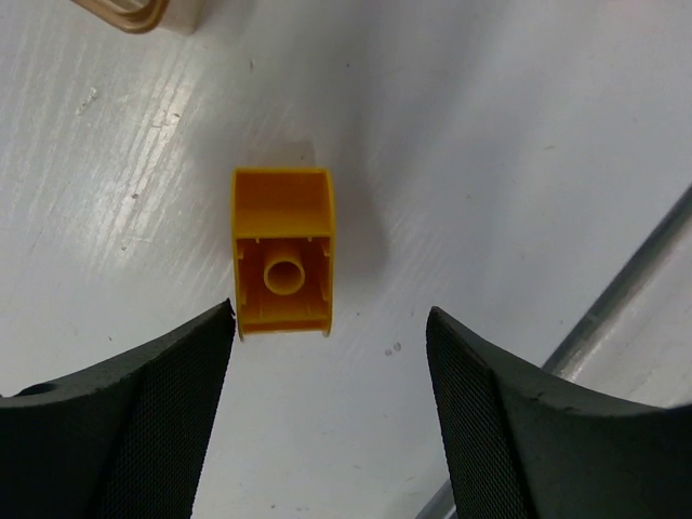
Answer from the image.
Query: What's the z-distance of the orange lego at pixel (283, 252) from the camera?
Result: about 5.3 inches
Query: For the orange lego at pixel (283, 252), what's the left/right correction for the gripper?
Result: left by 0.5 inches
